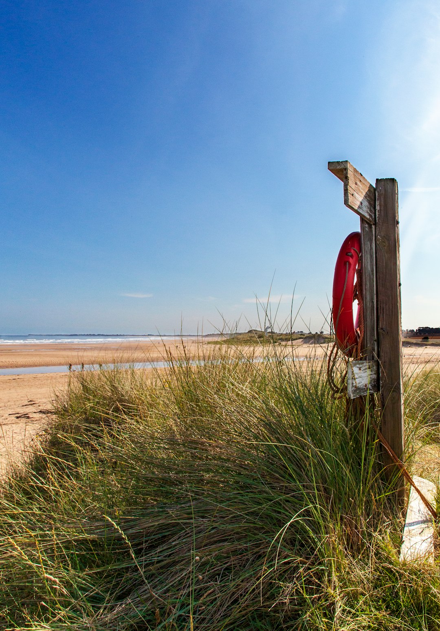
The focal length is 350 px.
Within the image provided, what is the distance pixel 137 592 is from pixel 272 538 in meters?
0.66

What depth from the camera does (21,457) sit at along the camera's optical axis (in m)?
3.95

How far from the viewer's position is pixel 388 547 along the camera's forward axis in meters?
1.68

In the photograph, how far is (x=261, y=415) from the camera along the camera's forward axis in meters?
2.20

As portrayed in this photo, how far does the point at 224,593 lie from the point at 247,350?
110 inches

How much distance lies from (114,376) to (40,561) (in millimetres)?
3660

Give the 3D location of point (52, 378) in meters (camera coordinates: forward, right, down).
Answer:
(12.47, -5.93, 2.23)

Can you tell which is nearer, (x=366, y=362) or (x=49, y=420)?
(x=366, y=362)

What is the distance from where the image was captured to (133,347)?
86.6 feet

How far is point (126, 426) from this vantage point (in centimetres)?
352

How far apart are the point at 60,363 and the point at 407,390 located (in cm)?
1958

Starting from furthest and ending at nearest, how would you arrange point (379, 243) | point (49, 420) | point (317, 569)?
point (49, 420)
point (379, 243)
point (317, 569)

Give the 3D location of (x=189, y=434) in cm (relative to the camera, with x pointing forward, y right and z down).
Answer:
(244, -21, 83)

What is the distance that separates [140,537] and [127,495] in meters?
0.34

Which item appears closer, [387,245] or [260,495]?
[260,495]

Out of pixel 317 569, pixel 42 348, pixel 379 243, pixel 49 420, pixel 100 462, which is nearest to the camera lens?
pixel 317 569

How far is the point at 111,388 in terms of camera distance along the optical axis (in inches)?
194

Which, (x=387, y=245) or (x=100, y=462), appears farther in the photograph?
(x=100, y=462)

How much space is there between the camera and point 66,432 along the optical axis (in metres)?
4.09

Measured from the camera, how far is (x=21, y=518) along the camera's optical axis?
227 cm

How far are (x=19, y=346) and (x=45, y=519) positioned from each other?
37712 mm

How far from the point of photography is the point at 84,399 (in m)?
4.91

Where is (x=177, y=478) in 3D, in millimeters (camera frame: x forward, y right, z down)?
(2102, -254, 978)
